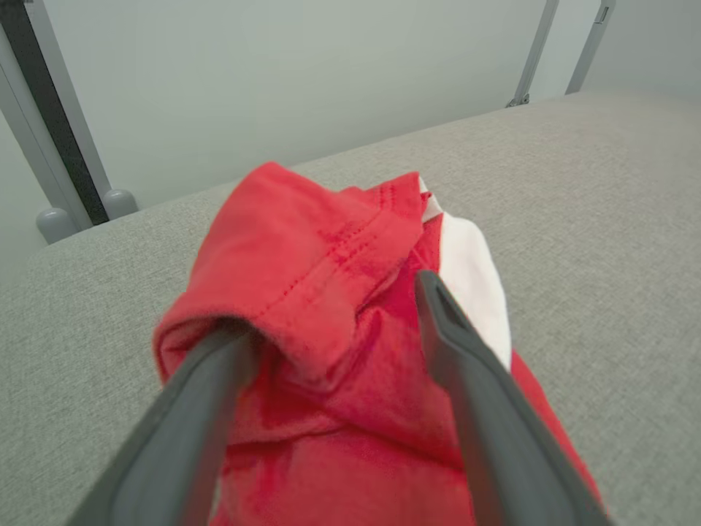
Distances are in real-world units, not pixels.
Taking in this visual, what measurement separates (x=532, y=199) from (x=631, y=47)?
86.8 cm

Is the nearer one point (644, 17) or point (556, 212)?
point (556, 212)

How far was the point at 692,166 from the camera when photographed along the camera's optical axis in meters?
0.328

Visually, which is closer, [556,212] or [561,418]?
[561,418]

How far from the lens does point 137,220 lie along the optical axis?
0.265 m

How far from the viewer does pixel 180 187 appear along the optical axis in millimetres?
547

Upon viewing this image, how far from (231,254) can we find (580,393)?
157 millimetres

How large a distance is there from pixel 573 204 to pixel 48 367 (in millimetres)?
344

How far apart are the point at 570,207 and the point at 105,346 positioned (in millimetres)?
311

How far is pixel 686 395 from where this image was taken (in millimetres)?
154

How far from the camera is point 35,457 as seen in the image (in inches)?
5.33

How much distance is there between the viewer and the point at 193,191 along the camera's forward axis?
563 mm

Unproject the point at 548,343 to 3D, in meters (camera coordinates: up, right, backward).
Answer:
(-0.040, 0.096, -0.173)

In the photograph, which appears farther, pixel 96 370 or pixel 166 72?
pixel 166 72

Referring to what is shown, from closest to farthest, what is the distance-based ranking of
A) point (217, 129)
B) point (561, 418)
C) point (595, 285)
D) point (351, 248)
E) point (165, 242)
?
point (351, 248), point (561, 418), point (595, 285), point (165, 242), point (217, 129)

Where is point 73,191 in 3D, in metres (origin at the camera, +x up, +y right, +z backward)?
(0.095, -0.369, -0.457)

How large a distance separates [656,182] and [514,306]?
0.227 metres

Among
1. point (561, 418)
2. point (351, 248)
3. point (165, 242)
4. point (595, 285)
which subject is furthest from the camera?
point (165, 242)

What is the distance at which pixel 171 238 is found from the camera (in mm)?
236

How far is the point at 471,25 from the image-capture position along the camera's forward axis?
732 millimetres

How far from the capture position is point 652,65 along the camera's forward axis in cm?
77.6

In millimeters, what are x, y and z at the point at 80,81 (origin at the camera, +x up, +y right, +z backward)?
(210, -313, -393)

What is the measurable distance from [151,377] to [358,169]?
230 millimetres
